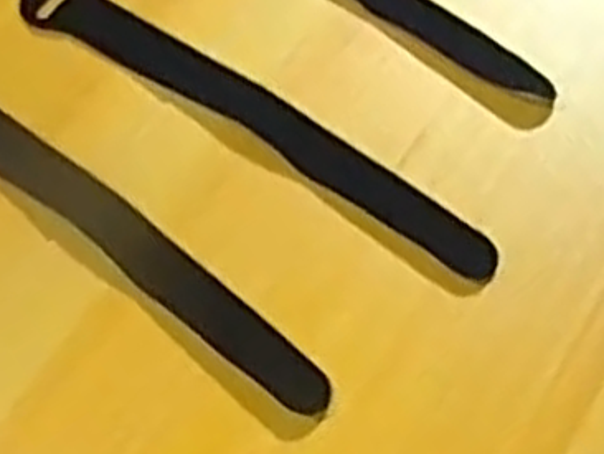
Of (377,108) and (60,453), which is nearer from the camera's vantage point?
(60,453)

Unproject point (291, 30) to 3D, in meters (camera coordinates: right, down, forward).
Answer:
(-0.004, -0.072, 0.423)

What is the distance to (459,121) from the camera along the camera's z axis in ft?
1.329

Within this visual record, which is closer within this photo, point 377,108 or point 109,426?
point 109,426

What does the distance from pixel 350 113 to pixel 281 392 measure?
10.3cm

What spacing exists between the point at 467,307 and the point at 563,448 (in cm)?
5.4

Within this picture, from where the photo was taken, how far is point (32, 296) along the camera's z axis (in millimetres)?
388

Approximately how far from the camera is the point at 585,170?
0.395 m

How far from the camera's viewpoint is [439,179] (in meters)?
0.397

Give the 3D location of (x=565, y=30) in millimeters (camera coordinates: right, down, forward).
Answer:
(97, -72, 418)

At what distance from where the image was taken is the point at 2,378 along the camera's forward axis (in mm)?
379

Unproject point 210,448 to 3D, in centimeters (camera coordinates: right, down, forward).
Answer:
(-2.7, 6.7, 36.2)

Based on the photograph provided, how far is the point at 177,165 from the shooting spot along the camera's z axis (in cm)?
40.2

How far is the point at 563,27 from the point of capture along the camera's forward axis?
16.45 inches

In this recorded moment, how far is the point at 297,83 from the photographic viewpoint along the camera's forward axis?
0.414 m

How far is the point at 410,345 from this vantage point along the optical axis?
14.55 inches

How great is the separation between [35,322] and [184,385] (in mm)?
54

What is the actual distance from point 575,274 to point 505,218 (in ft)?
0.099

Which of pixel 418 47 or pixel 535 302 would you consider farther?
pixel 418 47

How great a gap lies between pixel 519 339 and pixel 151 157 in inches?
5.48

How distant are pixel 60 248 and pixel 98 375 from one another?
1.80 inches
